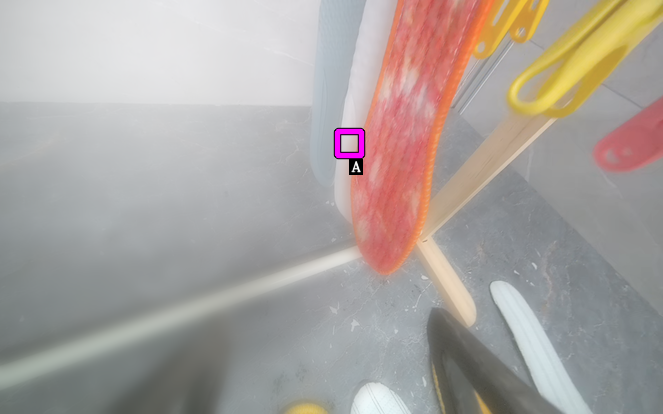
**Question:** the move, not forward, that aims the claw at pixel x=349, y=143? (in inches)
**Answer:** 0.7 inches to the right / 1.4 inches up.

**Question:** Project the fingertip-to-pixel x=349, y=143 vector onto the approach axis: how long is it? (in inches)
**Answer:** Around 5.5 inches.

